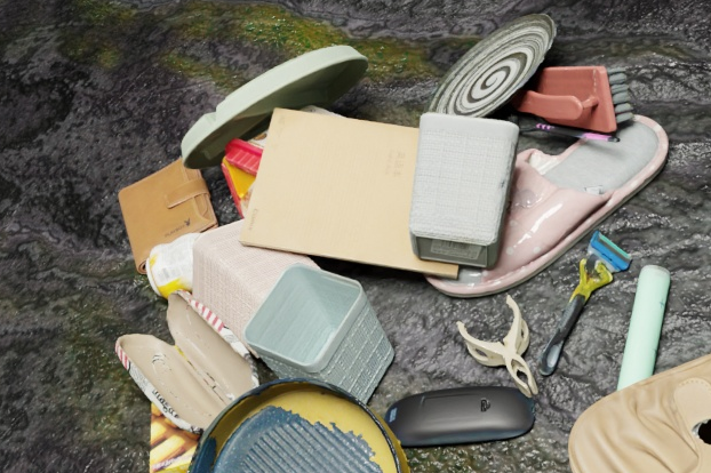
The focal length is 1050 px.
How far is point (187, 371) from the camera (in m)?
0.936
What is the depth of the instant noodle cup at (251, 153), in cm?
112.1
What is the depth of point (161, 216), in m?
1.190
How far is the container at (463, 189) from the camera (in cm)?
95.3
